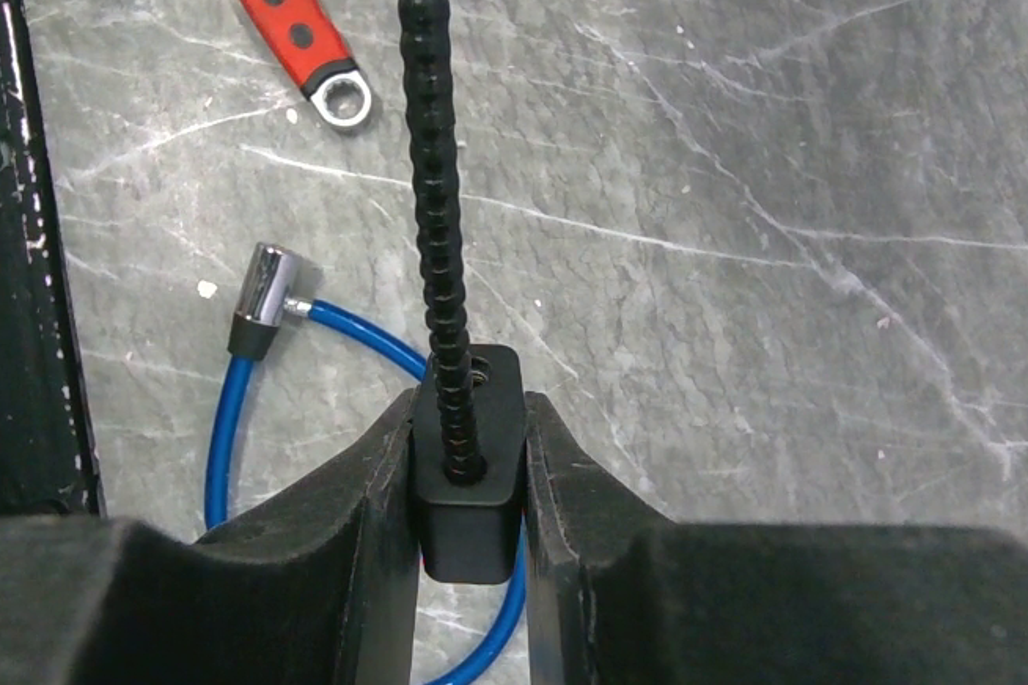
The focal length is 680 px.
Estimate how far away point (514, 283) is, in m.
0.384
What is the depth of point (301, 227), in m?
0.378
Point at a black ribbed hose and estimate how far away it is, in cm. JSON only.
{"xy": [448, 271], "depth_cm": 9.4}
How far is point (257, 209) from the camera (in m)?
0.376
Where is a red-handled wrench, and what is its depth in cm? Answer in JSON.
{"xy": [291, 21], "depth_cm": 36.6}
